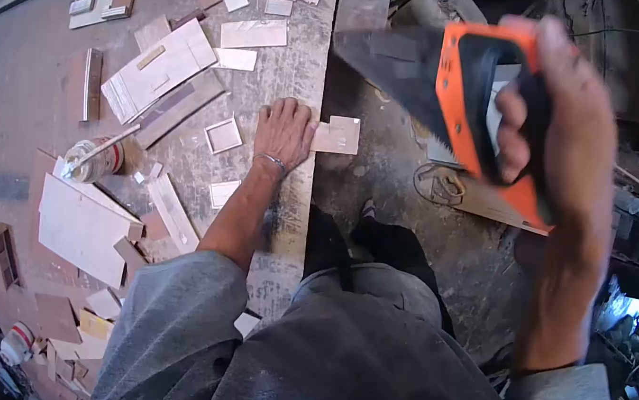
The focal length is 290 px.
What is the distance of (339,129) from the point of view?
1.848 ft

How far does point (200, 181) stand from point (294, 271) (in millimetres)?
280

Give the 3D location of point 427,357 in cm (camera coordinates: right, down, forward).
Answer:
(10.9, 16.1, 25.2)

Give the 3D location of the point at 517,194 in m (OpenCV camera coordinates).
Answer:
(0.125, -0.004, 0.154)

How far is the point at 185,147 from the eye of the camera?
1.703 feet

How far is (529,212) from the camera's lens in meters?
0.146

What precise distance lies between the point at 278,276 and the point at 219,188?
234 mm

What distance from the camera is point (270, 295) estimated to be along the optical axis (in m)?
0.635

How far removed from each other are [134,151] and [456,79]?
57.0 cm

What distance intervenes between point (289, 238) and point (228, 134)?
24.6 cm

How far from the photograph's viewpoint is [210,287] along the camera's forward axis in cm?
26.4

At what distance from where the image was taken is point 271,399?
0.167 m

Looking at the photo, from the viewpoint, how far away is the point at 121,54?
0.435 m

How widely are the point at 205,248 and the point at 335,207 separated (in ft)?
3.649

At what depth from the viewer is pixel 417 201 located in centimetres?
148.7

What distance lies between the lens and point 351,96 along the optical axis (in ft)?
4.441

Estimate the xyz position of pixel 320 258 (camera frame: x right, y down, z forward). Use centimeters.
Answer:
(0.5, 30.6, 150.0)

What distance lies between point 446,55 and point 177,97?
46.7cm
